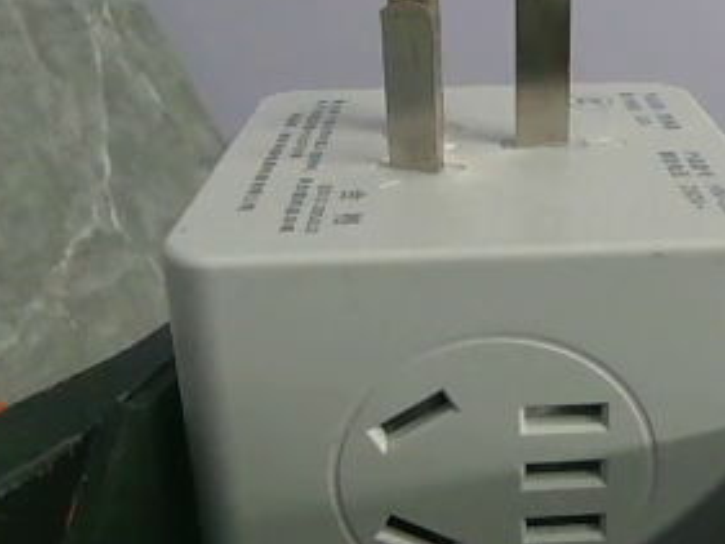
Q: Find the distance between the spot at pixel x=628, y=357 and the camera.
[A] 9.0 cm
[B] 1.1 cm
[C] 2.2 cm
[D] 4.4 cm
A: [A]
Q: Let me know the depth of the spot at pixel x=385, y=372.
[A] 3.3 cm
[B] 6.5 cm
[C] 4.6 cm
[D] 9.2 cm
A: [D]
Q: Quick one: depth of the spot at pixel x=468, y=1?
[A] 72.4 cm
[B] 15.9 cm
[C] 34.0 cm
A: [A]
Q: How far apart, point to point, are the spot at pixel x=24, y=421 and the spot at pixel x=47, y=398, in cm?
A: 0.6 cm.
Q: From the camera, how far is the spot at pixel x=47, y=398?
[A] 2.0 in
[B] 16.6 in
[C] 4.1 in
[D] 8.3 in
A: [C]
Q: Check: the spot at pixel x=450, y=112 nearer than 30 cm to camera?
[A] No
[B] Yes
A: [B]
